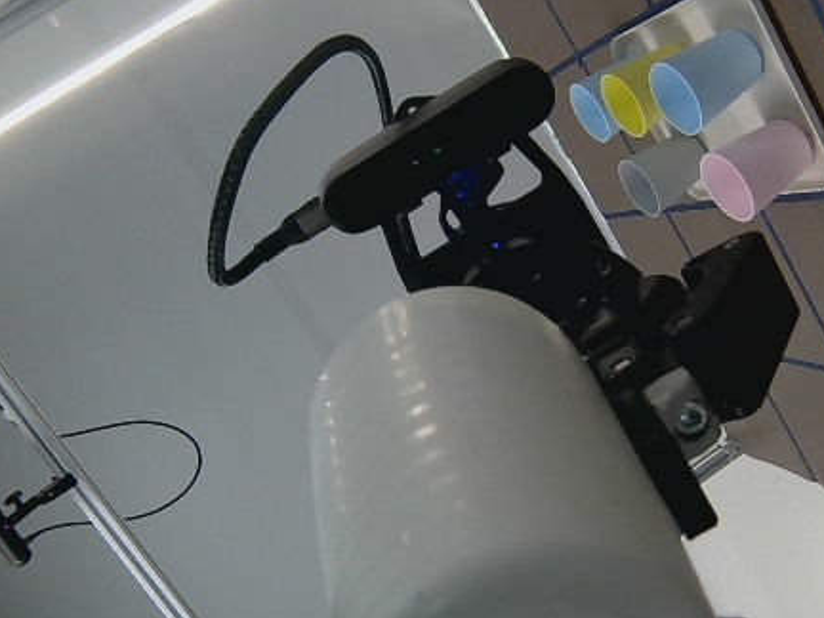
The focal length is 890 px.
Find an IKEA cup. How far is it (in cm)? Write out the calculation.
Location: (750, 170)
Endpoints: (744, 136), (775, 197)
Size in pixels = √((775 − 744)² + (197 − 136)²) = 68 px
Actual size ≈ 6.5 cm
Distance from the camera = focal length × actual size / size in pixels = 890 × 6.5 / 68 = 85.1 cm
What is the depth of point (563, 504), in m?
0.128
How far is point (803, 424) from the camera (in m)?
1.251
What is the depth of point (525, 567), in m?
0.119
